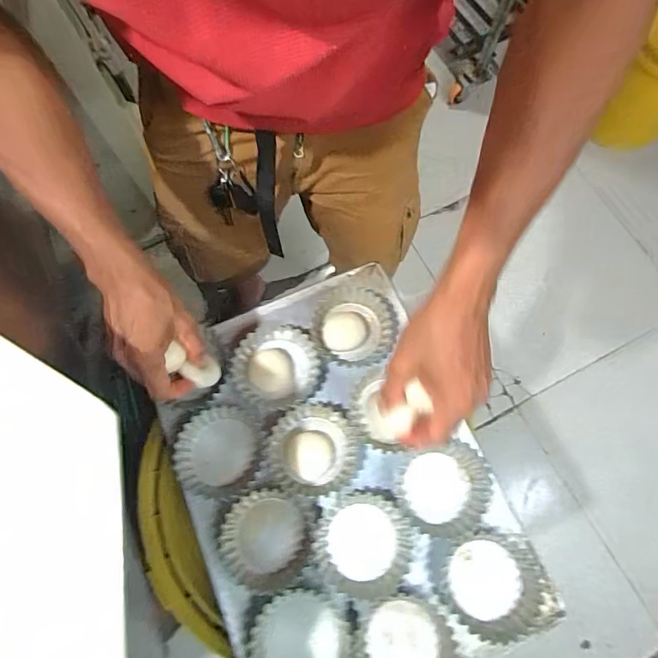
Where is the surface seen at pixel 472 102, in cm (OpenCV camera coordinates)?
(43.9, -69.2, 126.5)

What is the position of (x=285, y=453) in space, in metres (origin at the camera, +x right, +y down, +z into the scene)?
(-0.050, 0.145, 0.481)

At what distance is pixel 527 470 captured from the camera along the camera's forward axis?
3.505 ft

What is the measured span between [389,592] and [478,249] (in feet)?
1.173

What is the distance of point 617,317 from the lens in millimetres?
1167

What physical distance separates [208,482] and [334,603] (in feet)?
0.616

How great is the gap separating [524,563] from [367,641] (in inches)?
7.29

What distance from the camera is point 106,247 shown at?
1.186 ft

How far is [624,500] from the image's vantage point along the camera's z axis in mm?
1295

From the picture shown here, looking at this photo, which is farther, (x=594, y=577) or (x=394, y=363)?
(x=594, y=577)

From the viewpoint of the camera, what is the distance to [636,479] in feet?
4.251

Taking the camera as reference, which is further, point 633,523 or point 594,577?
point 633,523

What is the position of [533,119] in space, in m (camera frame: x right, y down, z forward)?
(0.134, -0.137, 0.271)

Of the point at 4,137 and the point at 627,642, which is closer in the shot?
the point at 4,137

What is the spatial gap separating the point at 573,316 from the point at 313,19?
47.09 inches

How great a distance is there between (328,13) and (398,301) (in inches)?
13.21

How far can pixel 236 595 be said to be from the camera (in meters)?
0.444

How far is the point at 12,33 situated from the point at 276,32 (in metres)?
0.203

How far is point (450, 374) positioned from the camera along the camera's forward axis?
0.313 metres

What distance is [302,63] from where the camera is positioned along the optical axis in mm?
301

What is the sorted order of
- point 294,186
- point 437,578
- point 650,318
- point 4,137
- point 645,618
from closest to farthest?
point 4,137
point 437,578
point 294,186
point 645,618
point 650,318

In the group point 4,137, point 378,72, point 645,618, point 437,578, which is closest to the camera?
point 4,137

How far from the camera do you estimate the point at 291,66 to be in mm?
301
